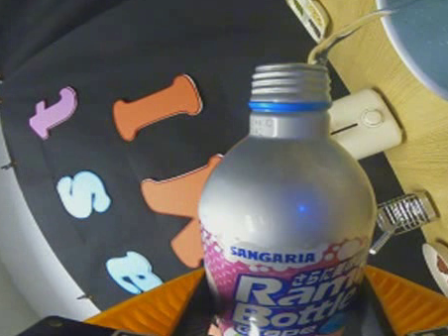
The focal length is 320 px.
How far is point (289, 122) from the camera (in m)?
0.103
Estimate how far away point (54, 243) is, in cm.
98.8
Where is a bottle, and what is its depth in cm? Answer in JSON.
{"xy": [288, 196], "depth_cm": 9.4}
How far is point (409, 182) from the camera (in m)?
0.628
